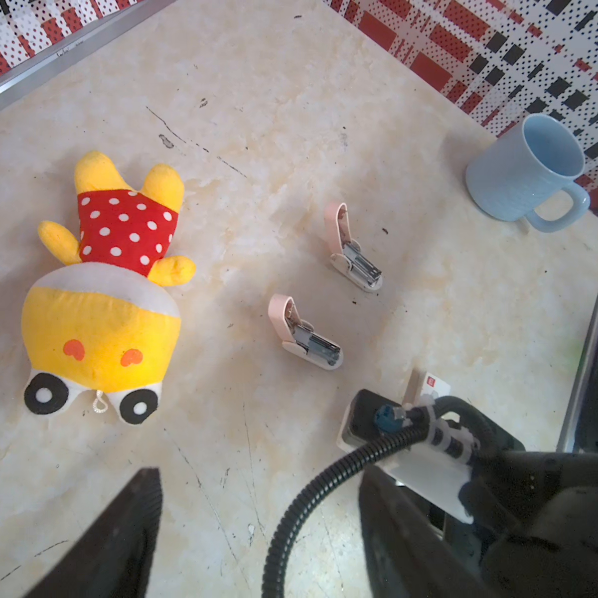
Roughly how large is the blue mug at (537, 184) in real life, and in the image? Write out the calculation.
Physical span ≈ 14.0 cm
Edge pixels: (499, 139), (570, 224)
Apparent span = √((570 - 499)² + (224 - 139)²) = 111 px
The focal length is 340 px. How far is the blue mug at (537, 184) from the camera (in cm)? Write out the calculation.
Distance = focal length · physical span / apparent span = 340 · 14.0 / 111 = 42.9 cm
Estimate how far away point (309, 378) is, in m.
0.347
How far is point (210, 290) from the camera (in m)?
0.355
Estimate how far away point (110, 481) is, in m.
0.284
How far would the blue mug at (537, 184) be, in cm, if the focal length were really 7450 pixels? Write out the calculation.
Distance = focal length · physical span / apparent span = 7450 · 14.0 / 111 = 939.6 cm
